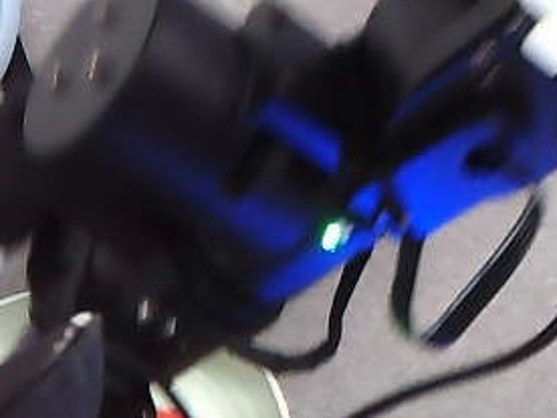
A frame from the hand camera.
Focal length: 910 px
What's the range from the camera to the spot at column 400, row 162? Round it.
~25 cm

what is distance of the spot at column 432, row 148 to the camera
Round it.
~25 cm

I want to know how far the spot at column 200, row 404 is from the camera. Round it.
~45 cm

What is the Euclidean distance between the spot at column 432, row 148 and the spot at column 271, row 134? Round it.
~5 cm

